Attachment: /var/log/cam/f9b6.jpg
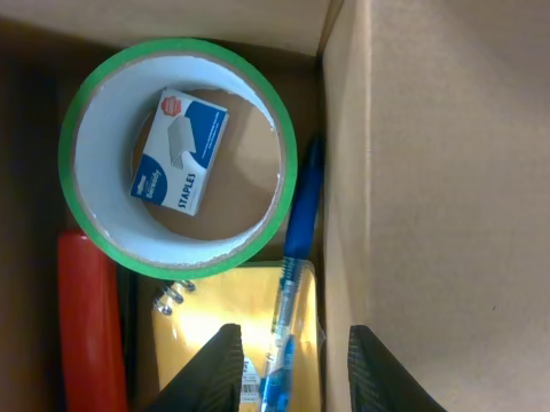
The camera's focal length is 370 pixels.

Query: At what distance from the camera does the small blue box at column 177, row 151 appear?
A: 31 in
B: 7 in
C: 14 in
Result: B
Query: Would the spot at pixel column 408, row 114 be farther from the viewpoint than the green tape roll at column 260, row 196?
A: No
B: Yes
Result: A
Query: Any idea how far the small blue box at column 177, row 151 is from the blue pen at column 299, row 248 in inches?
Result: 3 in
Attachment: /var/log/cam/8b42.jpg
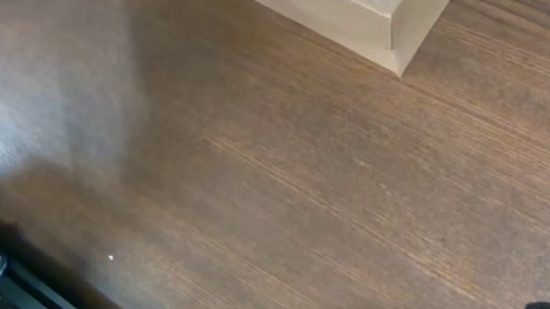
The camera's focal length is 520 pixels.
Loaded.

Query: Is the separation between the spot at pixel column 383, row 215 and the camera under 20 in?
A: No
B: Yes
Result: B
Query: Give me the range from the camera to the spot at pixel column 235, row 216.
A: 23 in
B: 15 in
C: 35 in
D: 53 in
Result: B
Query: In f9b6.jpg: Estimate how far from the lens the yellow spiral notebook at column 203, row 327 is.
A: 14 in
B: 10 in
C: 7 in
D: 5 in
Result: C
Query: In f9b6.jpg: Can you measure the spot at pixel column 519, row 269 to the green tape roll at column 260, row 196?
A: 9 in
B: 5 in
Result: B
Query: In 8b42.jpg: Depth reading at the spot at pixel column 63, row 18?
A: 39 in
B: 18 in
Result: B
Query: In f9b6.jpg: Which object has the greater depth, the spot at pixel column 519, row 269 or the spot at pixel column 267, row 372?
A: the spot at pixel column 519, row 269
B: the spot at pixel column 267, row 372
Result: B
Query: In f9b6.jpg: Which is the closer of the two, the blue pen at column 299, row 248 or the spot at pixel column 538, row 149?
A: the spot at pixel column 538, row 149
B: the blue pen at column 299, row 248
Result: A
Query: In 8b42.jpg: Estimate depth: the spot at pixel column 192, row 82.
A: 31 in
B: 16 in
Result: B
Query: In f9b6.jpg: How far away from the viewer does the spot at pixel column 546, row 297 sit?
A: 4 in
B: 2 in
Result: A
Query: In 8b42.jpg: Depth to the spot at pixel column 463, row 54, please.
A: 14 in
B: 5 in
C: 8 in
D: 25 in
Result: A
